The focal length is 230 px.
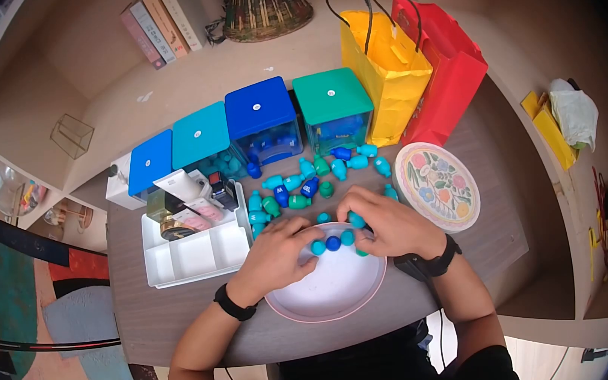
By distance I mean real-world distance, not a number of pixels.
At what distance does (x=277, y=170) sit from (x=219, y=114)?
0.533 ft

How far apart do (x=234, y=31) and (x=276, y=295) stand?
71.1 cm

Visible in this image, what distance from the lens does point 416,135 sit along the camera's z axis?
42.5 centimetres

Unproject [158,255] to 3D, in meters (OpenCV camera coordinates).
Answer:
(-0.331, 0.147, 0.438)

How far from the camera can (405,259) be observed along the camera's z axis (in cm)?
31.8

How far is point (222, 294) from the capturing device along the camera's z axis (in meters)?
0.312

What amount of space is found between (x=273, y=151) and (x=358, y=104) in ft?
0.652

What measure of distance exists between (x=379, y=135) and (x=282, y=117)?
0.634ft

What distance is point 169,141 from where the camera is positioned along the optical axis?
0.399 meters

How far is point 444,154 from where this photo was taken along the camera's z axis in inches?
16.24

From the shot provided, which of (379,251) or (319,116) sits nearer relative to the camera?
(379,251)

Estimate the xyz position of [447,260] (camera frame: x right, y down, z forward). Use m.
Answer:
(0.204, 0.098, 0.271)

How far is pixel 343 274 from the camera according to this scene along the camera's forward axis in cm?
38.3

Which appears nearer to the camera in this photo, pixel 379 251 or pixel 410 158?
pixel 379 251

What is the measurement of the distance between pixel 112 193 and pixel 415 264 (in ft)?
2.092

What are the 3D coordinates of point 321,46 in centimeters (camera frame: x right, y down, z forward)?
(4.9, -37.7, 52.4)

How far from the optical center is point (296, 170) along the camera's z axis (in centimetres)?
45.9

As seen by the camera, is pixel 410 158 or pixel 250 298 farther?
pixel 410 158

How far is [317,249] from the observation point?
0.386 meters

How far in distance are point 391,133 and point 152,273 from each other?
579mm

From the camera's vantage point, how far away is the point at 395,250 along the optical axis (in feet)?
0.956
